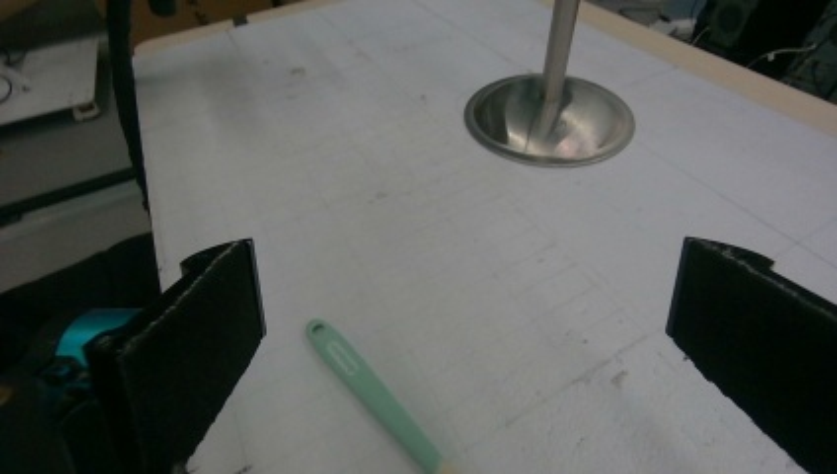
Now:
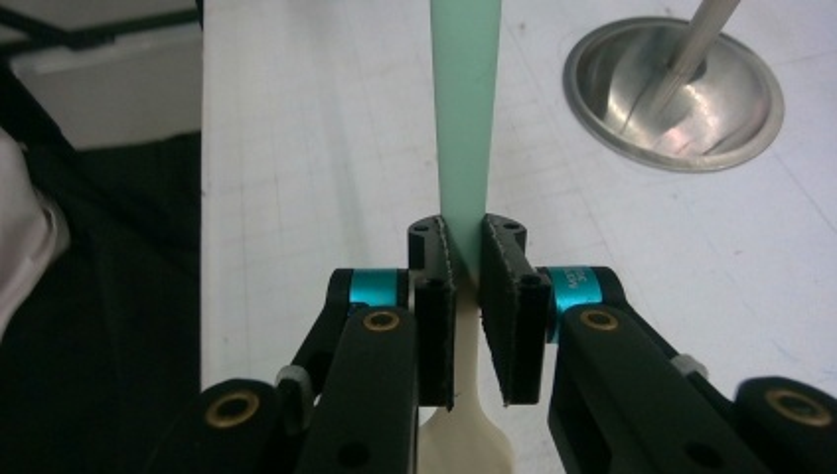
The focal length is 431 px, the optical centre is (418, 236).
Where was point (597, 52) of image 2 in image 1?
[485, 103]
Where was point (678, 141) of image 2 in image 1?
[569, 146]
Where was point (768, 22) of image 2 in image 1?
[600, 67]
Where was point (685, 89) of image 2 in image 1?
[564, 112]
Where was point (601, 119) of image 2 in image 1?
[506, 144]
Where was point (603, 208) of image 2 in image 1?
[526, 203]
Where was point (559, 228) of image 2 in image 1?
[496, 224]
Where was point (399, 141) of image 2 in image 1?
[341, 191]
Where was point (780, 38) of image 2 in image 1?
[612, 75]
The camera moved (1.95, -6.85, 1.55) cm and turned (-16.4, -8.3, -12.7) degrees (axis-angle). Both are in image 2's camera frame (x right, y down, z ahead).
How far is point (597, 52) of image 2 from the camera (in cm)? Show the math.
In image 1: (485, 103)
Lens distortion: small
With the camera's turn undone = (485, 103) rotated by (16.4, 8.3, 12.7) degrees = (614, -28)
Disparity in y = -28 − 52 = -80 px
Pixels from centre = -28 − 236 = -264 px
Depth = (focal length × move down − pixels from centre × move ahead) ÷ disparity = (431 × (-6.85) − (-264) × 1.55) ÷ (-80) = (-2952.35 − (-409.2)) ÷ (-80) = -2543.15 ÷ (-80) = 31.8 cm
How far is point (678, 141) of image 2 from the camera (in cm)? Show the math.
In image 1: (569, 146)
Lens distortion: small
With the camera's turn undone = (569, 146) rotated by (16.4, 8.3, 12.7) degrees = (698, 45)
Disparity in y = 45 − 141 = -96 px
Pixels from centre = 45 − 236 = -191 px
Depth = (focal length × move down − pixels from centre × move ahead) ÷ disparity = (431 × (-6.85) − (-191) × 1.55) ÷ (-96) = (-2952.35 − (-296.05)) ÷ (-96) = -2656.3 ÷ (-96) = 27.7 cm
